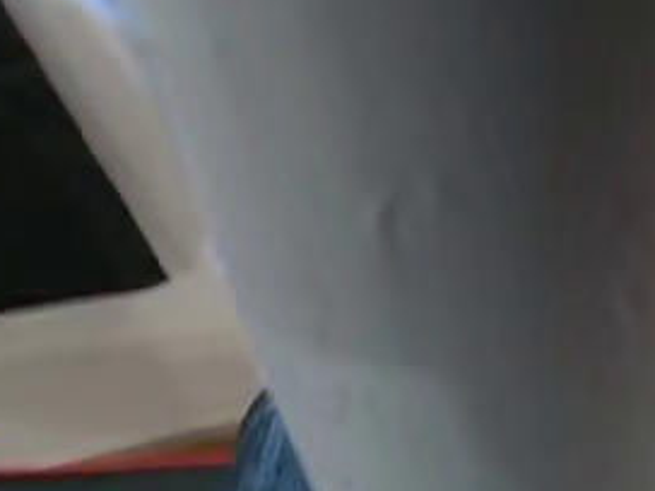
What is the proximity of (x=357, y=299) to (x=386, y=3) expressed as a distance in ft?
0.056

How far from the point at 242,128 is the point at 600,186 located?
18 millimetres

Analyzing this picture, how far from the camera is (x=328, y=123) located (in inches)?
1.75

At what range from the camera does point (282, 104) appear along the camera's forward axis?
4.5cm

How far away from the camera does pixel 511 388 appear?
2.11 inches

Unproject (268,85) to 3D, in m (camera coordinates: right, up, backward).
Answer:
(-0.003, 0.007, -0.045)

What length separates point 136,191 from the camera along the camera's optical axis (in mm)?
669

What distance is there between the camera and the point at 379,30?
1.61 inches

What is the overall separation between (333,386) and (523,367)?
0.44 inches

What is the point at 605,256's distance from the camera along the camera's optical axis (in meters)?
0.049

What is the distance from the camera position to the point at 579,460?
0.057 meters

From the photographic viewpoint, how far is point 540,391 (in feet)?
0.176

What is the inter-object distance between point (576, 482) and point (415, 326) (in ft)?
0.052

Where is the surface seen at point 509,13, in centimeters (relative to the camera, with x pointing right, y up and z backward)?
(0.8, 1.0, -4.1)

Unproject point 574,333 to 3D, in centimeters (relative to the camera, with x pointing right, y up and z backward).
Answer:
(1.3, -0.5, -5.1)

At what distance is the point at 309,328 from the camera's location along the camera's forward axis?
0.180ft
